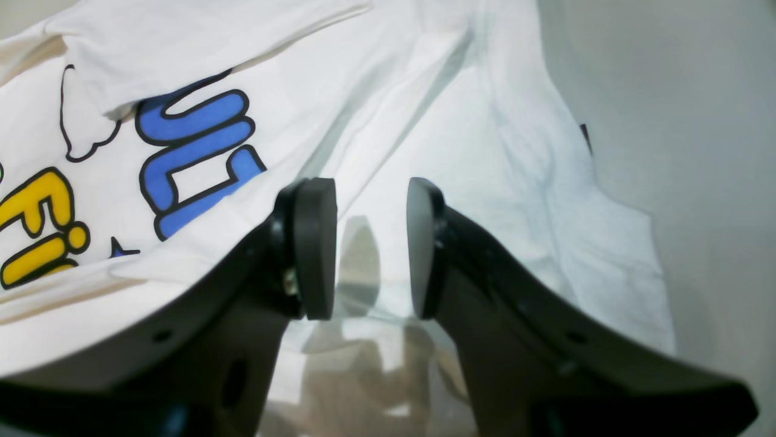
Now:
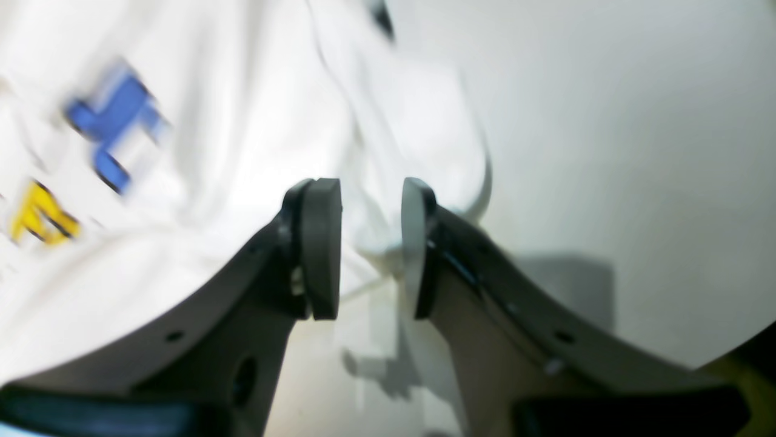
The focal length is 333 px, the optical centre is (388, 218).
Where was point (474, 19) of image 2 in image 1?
out of view
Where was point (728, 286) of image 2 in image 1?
out of view
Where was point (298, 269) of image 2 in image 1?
on the gripper
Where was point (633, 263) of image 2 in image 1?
out of view
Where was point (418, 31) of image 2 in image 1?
out of view
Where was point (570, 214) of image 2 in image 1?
out of view
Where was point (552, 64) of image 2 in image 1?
out of view
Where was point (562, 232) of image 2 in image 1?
out of view
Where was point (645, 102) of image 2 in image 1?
out of view
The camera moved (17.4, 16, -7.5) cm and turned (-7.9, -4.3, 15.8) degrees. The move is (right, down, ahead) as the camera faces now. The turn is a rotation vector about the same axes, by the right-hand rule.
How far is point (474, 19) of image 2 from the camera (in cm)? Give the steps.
Match in image 1: out of view, so can't triangulate
Depth by eye ≈ 17.3 cm
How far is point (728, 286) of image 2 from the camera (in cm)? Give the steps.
Match in image 1: out of view, so can't triangulate
Depth by eye ≈ 15.4 cm
